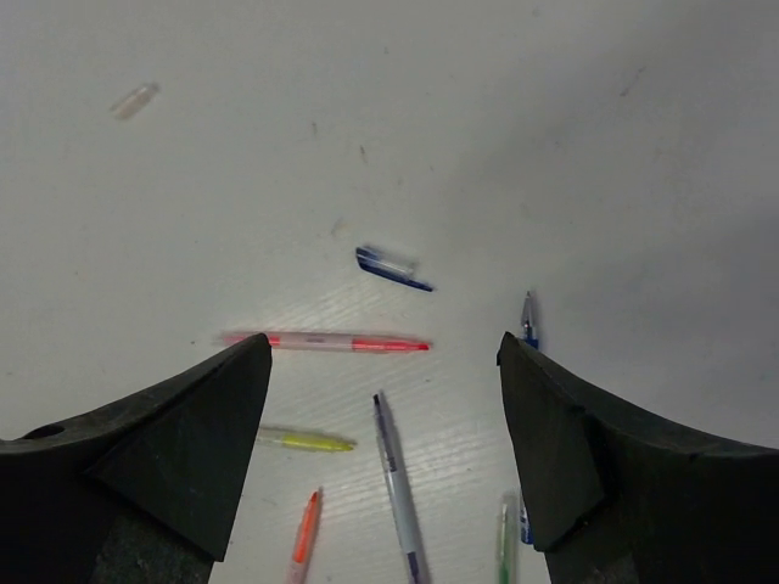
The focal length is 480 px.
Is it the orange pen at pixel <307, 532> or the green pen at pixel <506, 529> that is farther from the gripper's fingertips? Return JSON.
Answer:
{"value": "orange pen"}
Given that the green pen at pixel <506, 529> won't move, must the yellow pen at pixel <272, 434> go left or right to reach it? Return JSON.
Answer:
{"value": "right"}
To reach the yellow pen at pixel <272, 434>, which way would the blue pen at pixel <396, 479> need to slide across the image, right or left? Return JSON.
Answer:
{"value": "left"}
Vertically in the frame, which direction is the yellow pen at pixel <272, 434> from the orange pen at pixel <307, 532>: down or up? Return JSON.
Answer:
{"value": "up"}
